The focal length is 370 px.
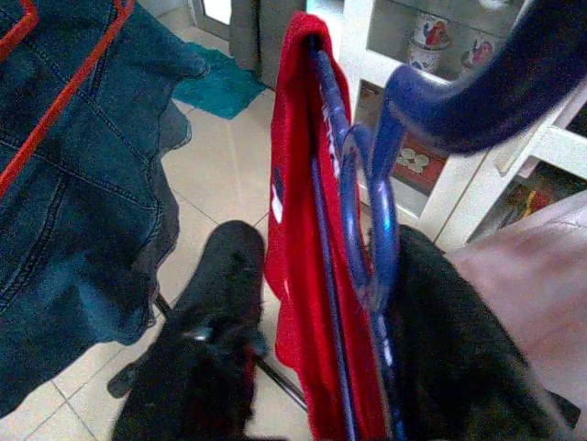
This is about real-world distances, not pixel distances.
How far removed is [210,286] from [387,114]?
4.5cm

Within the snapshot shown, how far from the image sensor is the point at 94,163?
36.1 cm

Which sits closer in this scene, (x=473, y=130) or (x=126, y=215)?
(x=473, y=130)

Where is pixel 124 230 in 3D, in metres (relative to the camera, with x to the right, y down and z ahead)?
(-0.177, 0.016, 0.383)

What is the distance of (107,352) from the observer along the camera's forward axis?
84.7 centimetres

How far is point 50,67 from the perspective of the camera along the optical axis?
1.029ft

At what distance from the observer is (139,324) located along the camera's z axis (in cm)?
36.1

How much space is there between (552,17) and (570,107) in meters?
0.64

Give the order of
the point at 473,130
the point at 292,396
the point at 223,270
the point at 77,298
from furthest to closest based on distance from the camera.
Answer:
the point at 292,396
the point at 77,298
the point at 223,270
the point at 473,130

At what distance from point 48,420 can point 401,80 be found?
1.00m

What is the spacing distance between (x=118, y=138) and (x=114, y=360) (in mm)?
644

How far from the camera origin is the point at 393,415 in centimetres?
6.5

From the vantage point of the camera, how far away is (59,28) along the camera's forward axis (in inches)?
12.31

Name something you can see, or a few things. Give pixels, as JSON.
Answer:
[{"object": "blue hanger", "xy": [367, 230]}]

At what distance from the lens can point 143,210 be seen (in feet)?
1.34

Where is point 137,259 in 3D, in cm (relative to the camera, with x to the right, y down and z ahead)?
(-16.9, 4.8, 39.6)

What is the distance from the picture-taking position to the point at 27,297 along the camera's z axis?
0.975 feet

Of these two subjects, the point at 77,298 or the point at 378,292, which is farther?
the point at 77,298
